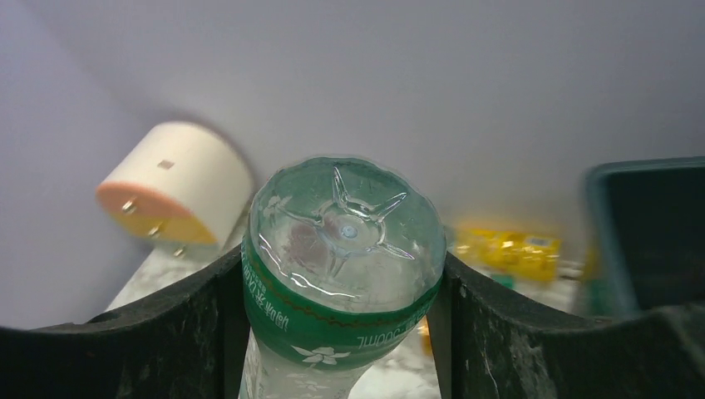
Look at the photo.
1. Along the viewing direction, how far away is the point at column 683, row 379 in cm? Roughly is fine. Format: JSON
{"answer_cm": 4}
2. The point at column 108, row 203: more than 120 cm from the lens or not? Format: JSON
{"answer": false}
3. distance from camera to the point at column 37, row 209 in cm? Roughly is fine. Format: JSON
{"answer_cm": 67}
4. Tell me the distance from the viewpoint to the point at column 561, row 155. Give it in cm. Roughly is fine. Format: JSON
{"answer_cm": 45}
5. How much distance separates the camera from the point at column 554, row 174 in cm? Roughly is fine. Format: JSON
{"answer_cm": 47}
